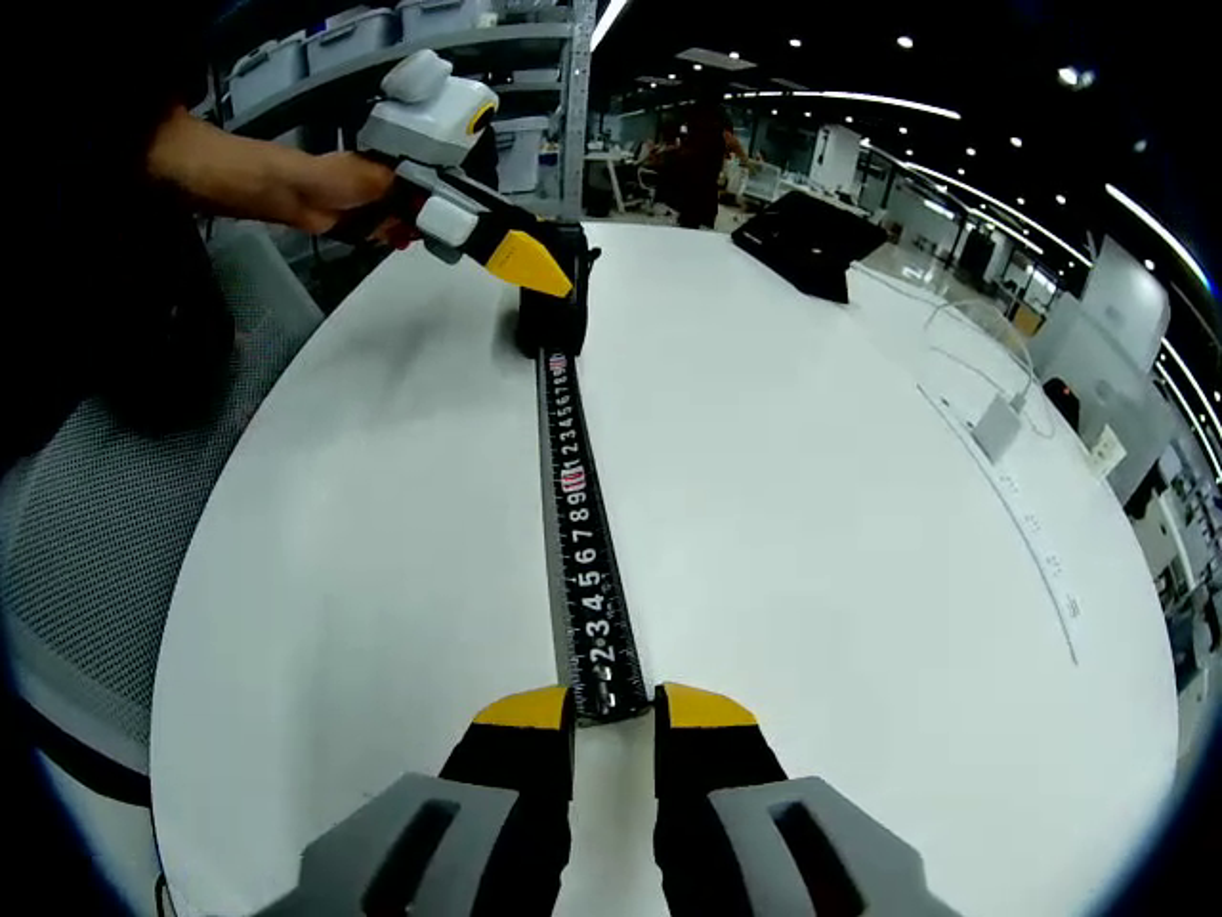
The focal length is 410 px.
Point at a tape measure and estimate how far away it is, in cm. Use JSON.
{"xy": [604, 663], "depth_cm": 12.1}
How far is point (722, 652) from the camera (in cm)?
14.5
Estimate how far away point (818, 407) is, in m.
0.254
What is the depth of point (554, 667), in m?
0.137
